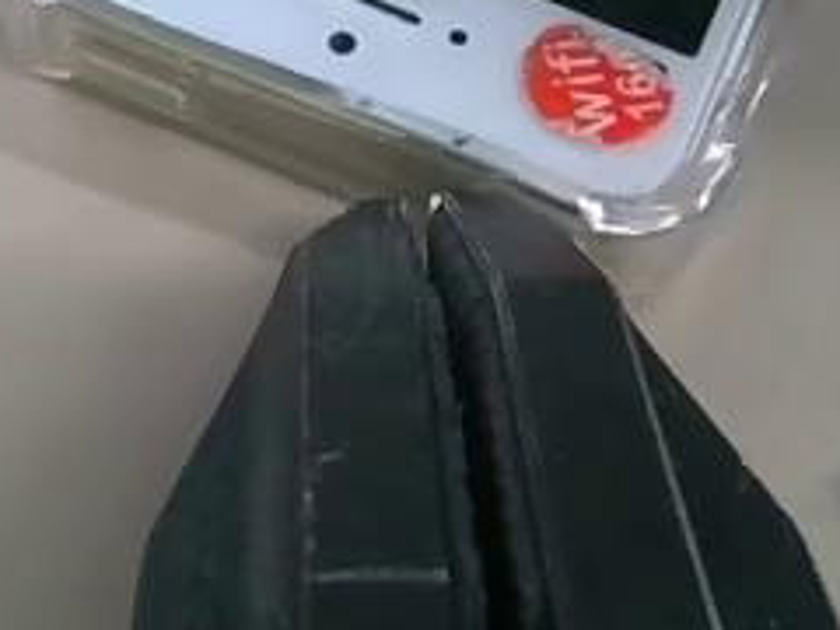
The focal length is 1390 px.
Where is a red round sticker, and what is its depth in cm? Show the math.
Location: (593, 89)
Edges: (527, 60), (662, 127)
Apparent size = √((662 − 527)² + (127 − 60)²) = 151 px
True size ≈ 1.1 cm
Distance from the camera = focal length × true size / apparent size = 1390 × 1.1 / 151 = 10.1 cm
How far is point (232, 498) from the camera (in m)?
0.07
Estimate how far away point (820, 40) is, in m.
0.12
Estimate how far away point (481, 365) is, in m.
0.07
